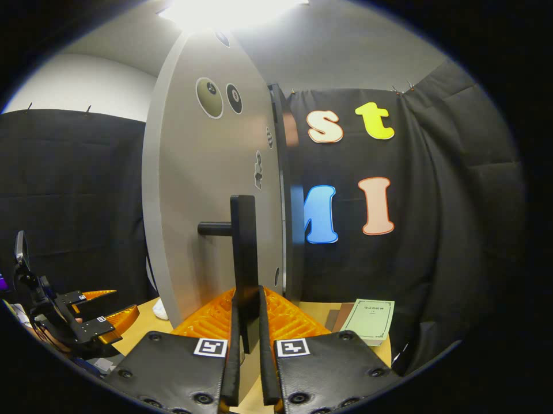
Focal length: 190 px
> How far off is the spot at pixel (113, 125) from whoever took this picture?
About 30.8 inches.
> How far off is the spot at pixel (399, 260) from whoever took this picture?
About 28.3 inches.
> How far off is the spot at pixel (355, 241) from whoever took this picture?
About 31.3 inches.
